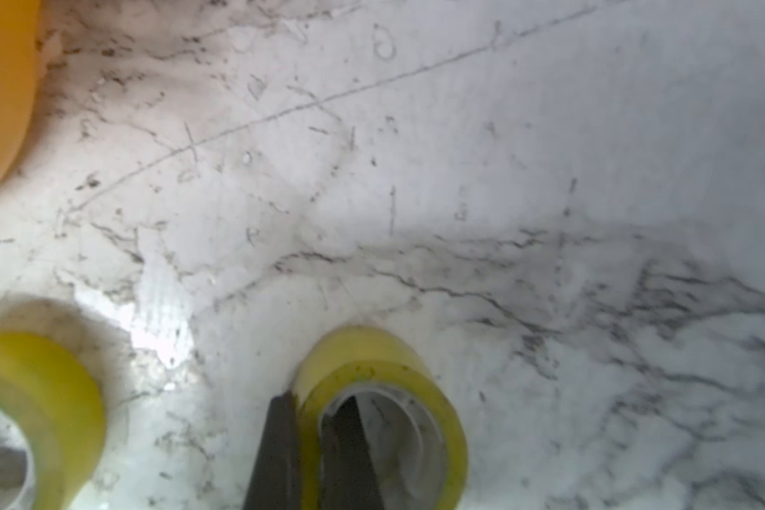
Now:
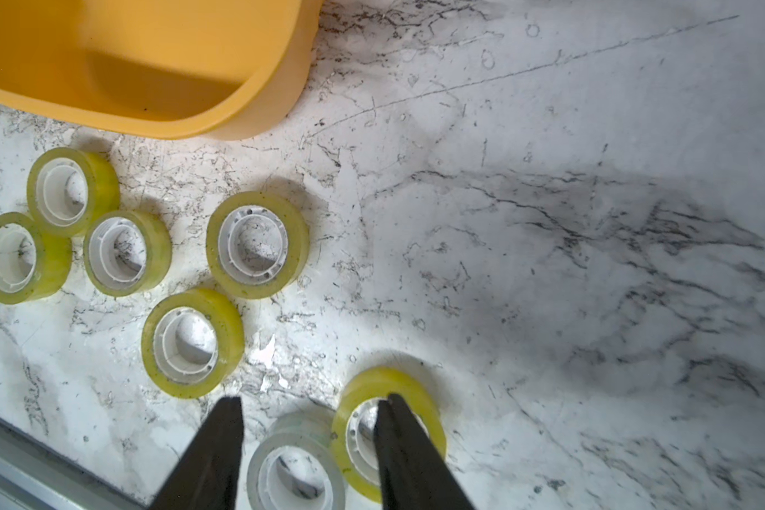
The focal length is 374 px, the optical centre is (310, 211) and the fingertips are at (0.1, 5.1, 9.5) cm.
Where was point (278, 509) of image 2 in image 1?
out of view
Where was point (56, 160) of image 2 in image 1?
out of view
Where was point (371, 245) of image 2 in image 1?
[220, 396]
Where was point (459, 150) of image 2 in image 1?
[351, 210]
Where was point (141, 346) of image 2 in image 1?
out of view
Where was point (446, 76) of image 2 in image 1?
[316, 77]
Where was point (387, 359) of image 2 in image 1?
out of view
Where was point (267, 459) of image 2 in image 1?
out of view
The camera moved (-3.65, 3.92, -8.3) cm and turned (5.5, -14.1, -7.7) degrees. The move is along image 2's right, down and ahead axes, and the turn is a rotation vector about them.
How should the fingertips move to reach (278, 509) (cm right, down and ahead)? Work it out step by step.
Match in image 1: out of view, so can't triangulate
Estimated depth ≈ 17.6 cm
Right of the camera ≈ -1.5 cm
Down from the camera ≈ 13.1 cm
Offset = (right, down, depth) − fingertips = (-1.5, 13.1, 17.6) − (0.1, 5.1, 9.5) = (-1.6, 8.0, 8.1) cm
Between the fingers? no
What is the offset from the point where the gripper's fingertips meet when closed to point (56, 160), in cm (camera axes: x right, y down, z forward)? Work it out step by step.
Match in image 1: out of view, so can't triangulate
Estimated depth ≈ 20.7 cm
Right of the camera ≈ -14.1 cm
Down from the camera ≈ -2.6 cm
Offset = (right, down, depth) − fingertips = (-14.1, -2.6, 20.7) − (0.1, 5.1, 9.5) = (-14.2, -7.7, 11.2) cm
Between the fingers? no
